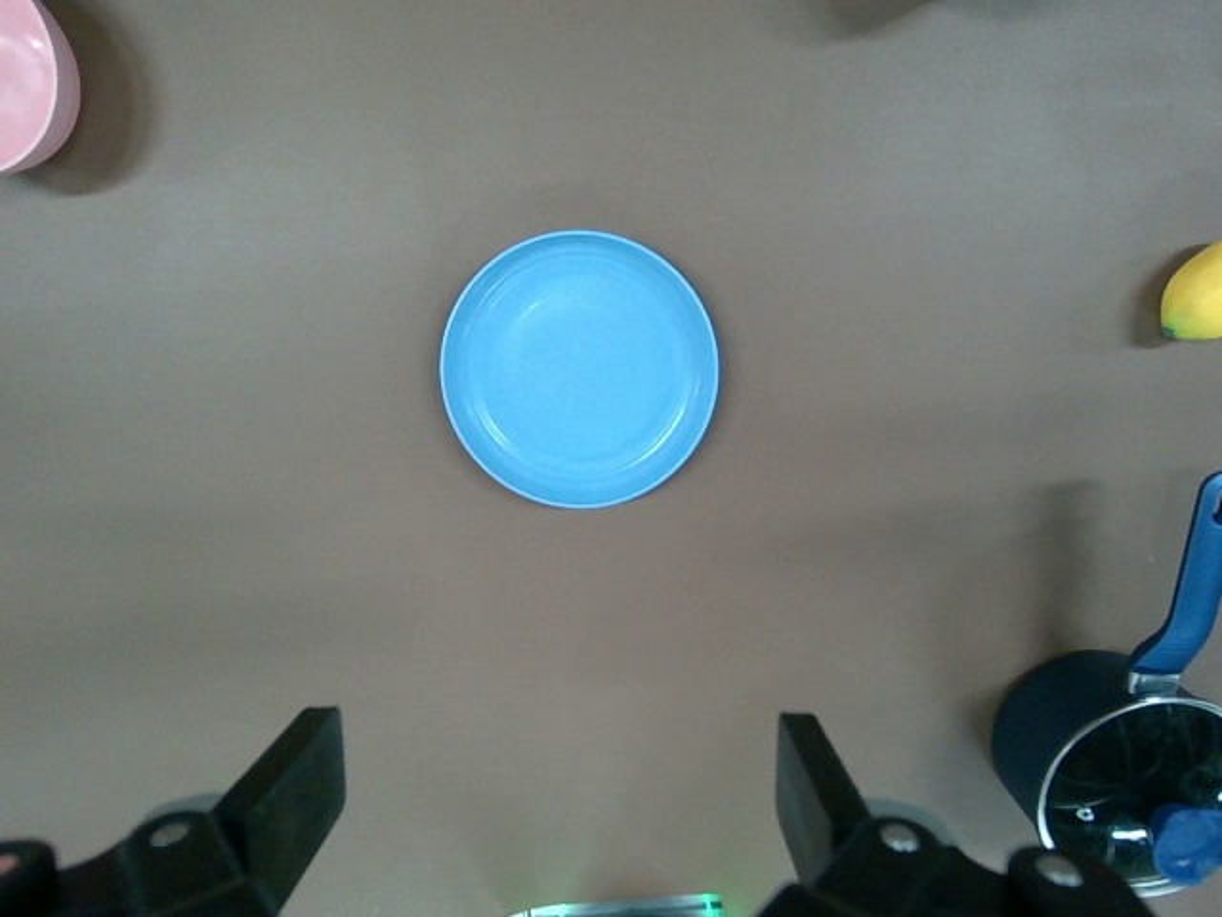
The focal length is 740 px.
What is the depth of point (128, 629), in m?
0.598
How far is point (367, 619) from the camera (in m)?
0.598
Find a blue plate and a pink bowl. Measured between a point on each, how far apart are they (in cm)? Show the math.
Blue plate: at (579, 344), depth ≈ 54.3 cm
Pink bowl: at (41, 81), depth ≈ 49.7 cm
Gap across the image ≈ 40.2 cm
Depth gap = 54.3 − 49.7 = 4.6 cm
Distance = √(gap across the image² + depth gap²) = √(40.2² + 4.6²) = 40.5 cm
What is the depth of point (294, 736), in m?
0.134
